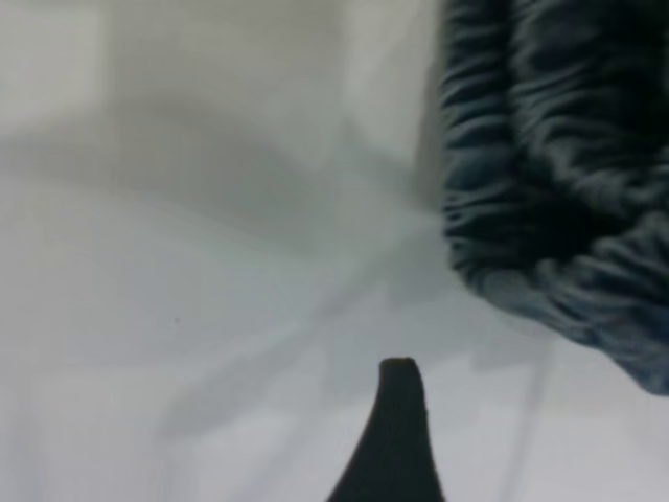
The nearer to the camera, of the surface at (x=163, y=17) and the surface at (x=572, y=469), is the surface at (x=163, y=17).
The nearer to the camera, of the surface at (x=395, y=297) and the surface at (x=73, y=114), is the surface at (x=73, y=114).
By my estimate, the surface at (x=71, y=479) is 5.2 inches from the camera.
The z-distance from the camera to the surface at (x=198, y=354) is 5.2 inches.
The camera is separated from the surface at (x=375, y=184) by 5.2 inches.
The segment joining the surface at (x=73, y=114) and the surface at (x=71, y=479) has a length of 2.9 inches.
The actual distance between the surface at (x=395, y=297) and the surface at (x=375, y=184) is close to 1.0 inches.
